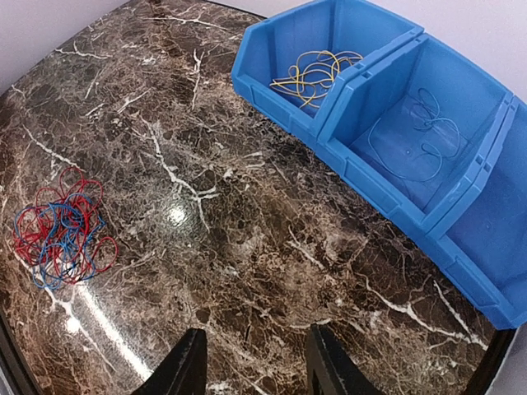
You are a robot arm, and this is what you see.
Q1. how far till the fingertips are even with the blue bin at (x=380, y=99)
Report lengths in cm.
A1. Around 27.7 cm to go.

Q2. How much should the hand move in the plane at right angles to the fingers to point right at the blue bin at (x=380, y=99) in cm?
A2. Slide 15.4 cm right and 6.3 cm up.

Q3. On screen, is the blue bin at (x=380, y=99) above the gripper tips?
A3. Yes.

